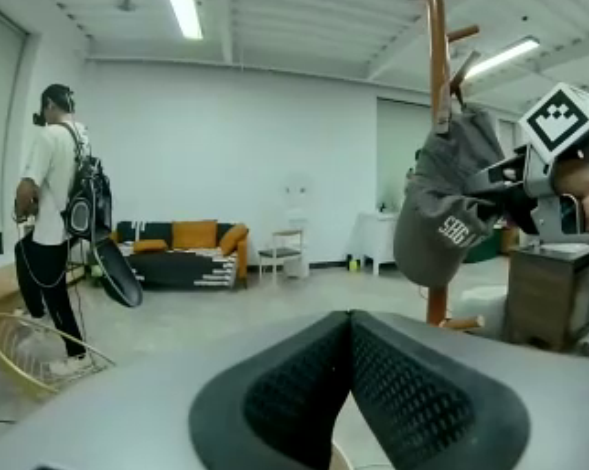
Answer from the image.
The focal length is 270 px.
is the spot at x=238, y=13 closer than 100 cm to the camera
No
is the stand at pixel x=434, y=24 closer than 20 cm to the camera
No
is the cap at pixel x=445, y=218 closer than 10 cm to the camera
No
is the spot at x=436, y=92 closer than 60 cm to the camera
Yes
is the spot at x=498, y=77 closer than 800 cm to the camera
Yes
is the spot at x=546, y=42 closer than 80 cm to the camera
No
